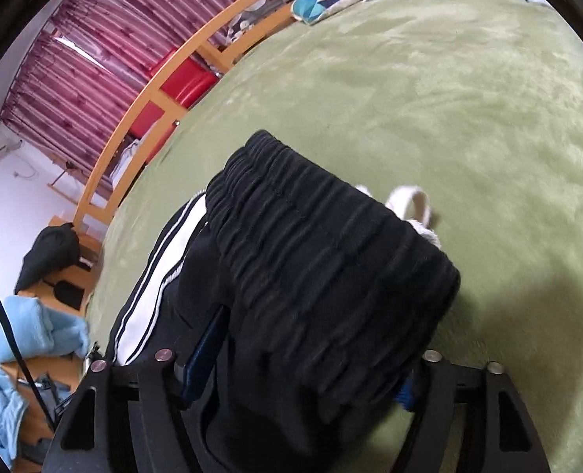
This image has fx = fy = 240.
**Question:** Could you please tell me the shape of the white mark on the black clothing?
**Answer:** A long, narrow stripe

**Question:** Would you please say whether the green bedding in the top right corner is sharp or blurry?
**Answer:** Somewhat blurry

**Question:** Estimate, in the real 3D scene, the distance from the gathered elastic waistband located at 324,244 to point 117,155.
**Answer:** Roughly 260.6 cm in a straight line.

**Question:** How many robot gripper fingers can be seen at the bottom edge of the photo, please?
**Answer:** Two

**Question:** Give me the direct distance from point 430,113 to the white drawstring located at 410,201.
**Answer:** Best guess: 9.3 cm.

